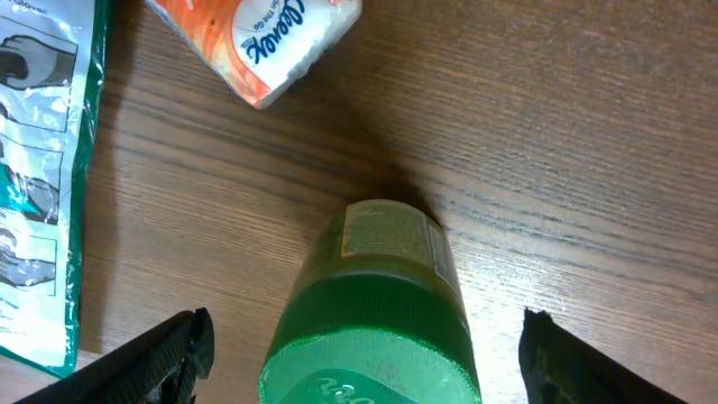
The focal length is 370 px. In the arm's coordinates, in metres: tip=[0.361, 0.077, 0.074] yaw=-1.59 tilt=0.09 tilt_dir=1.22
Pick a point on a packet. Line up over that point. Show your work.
Packet: at (53, 31)
Going straight down, the gripper lands at: (355, 334)
Error right in the image ≈ -0.122 m
Error up in the image ≈ 0.075 m
Image right, in the arm's axes = (cos(yaw), sin(yaw)) = (cos(-1.59), sin(-1.59)) = (-0.019, -1.000)
Image up, in the arm's axes = (-sin(yaw), cos(yaw)) = (1.000, -0.019)
Move = error right × image right + error up × image up = -0.122 × (-0.019, -1.000) + 0.075 × (1.000, -0.019) = (0.077, 0.121) m
New position = tip + move = (0.361, 0.077) + (0.077, 0.121) = (0.438, 0.198) m
Distance to move = √(0.077² + 0.121²) = 0.143 m
Lined up to begin with (within 0.02 m)? 0.143 ≥ 0.02, so no
